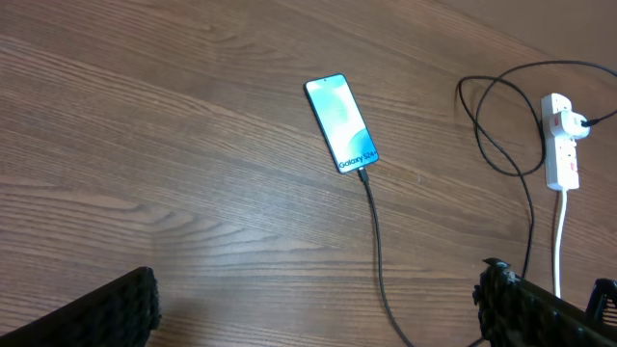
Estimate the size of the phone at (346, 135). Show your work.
Real size ≈ 15.7 cm
Opposite edges: (323, 77), (360, 167)
Size in the image = √((360 - 323)² + (167 - 77)²) = 97 px
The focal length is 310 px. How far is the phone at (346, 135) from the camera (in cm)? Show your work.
Depth = focal length · real size / size in the image = 310 · 15.7 / 97 = 50.2 cm
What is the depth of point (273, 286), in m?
0.42
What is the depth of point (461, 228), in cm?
53.7
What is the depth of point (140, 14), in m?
0.45
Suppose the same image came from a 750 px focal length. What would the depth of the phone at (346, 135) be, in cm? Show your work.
Depth = focal length · real size / size in the image = 750 · 15.7 / 97 = 121.4 cm
